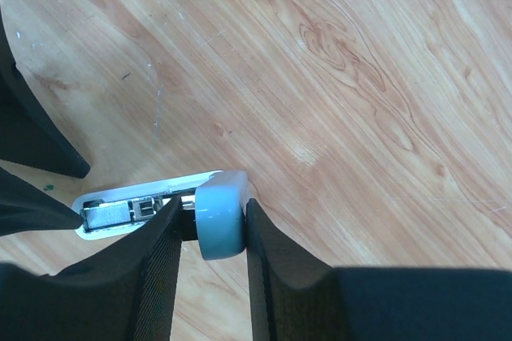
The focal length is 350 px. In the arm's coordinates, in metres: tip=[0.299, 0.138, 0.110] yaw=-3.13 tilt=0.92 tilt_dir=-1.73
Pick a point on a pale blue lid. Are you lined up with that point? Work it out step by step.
Pale blue lid: pixel (222, 215)
Where the gripper would land if lowered vertically: (214, 206)
Error right in the picture ≈ -0.001 m
Error up in the picture ≈ -0.002 m
Picture right, in the arm's axes = (cos(yaw), sin(yaw)) = (cos(-3.13), sin(-3.13)) = (-1.000, -0.012)
Picture up, in the arm's axes = (-sin(yaw), cos(yaw)) = (0.012, -1.000)
Move = error right * picture right + error up * picture up = -0.001 * (-1.000, -0.012) + (-0.002) * (0.012, -1.000) = (0.001, 0.002) m
Goal = tip + move = (0.299, 0.138) + (0.001, 0.002) = (0.300, 0.140) m
Length of the move = sqrt(0.001^2 + 0.002^2) = 0.002 m
Lined up (within 0.02 m)? 0.002 < 0.02, so yes
